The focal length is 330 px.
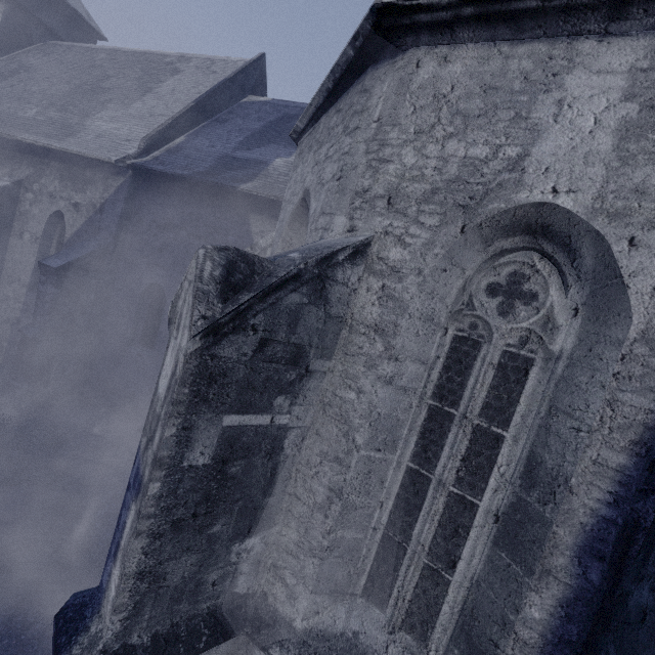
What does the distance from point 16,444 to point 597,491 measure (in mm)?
9872

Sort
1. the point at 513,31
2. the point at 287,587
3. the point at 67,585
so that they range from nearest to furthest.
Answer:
the point at 513,31, the point at 287,587, the point at 67,585

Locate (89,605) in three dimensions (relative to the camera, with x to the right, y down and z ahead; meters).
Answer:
(-1.85, 2.16, 2.55)

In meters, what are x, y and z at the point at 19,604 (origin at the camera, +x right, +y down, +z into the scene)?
(-4.28, 3.86, 4.56)

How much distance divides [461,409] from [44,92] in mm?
18168

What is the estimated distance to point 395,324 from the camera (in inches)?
105

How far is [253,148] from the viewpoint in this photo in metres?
9.88

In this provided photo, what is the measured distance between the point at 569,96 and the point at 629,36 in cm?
43

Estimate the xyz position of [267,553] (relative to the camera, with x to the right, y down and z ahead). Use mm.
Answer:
(-547, 2063, 2994)

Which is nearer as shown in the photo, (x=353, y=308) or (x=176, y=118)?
(x=353, y=308)

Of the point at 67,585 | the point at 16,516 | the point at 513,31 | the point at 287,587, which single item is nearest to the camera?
the point at 513,31

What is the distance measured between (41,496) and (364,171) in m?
8.27

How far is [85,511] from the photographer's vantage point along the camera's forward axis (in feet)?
19.8

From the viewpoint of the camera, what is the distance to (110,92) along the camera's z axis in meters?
12.1

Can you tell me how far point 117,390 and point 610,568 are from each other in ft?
37.4

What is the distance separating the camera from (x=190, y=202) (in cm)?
921

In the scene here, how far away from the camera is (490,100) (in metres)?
2.44

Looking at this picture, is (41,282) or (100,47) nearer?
(41,282)

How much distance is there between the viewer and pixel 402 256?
105 inches

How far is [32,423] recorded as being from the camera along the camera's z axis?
8.41 m

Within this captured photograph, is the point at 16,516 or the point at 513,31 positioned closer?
the point at 513,31

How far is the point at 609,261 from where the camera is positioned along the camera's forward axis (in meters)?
2.10

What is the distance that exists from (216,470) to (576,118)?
3.53m
